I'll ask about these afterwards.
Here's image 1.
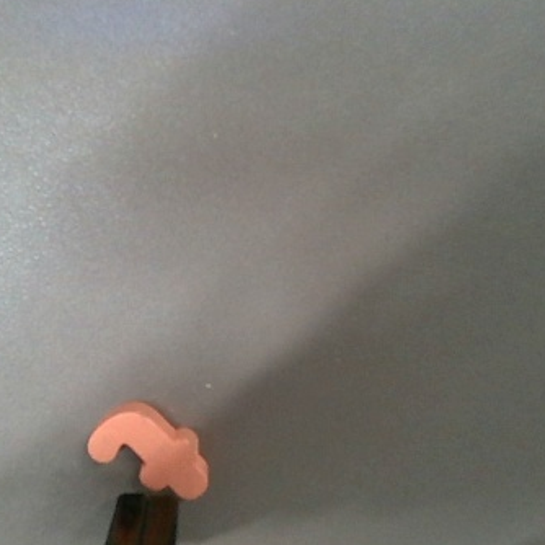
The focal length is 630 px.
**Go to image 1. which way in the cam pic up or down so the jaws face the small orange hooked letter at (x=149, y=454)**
up

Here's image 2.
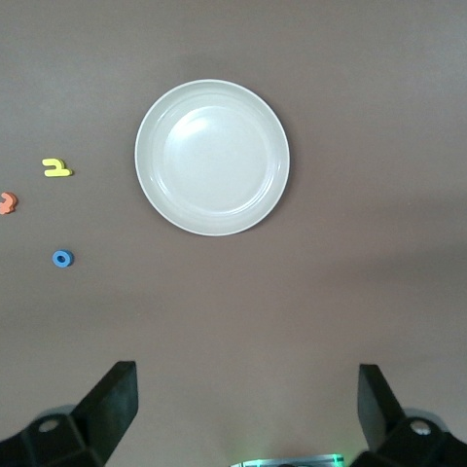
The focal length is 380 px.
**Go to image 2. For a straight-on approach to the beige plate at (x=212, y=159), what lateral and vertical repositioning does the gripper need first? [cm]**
left by 7 and up by 12

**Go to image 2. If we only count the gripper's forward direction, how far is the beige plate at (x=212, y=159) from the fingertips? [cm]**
36

